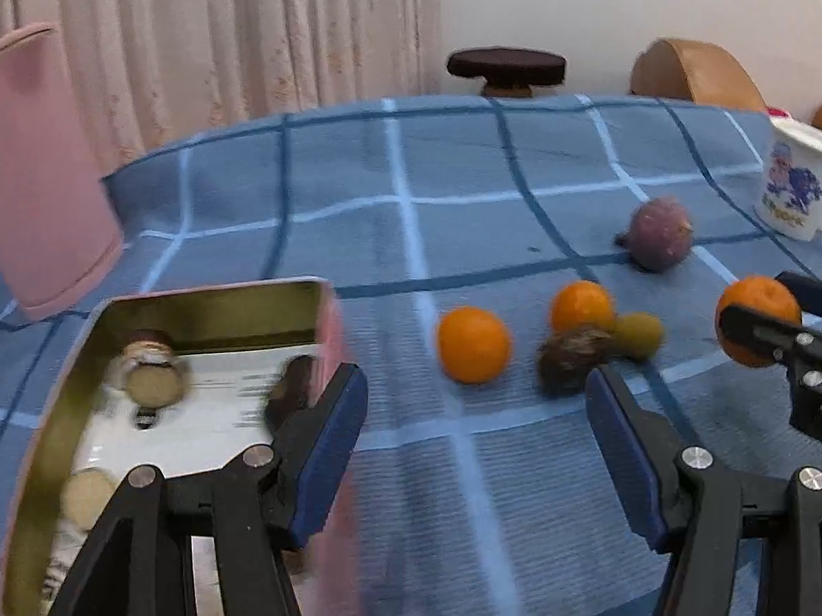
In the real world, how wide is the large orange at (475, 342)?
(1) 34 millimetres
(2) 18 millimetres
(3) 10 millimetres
1
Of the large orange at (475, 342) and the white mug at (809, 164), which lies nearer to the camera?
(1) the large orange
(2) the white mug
1
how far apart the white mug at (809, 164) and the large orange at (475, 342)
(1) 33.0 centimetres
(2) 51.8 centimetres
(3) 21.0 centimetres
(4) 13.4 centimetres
1
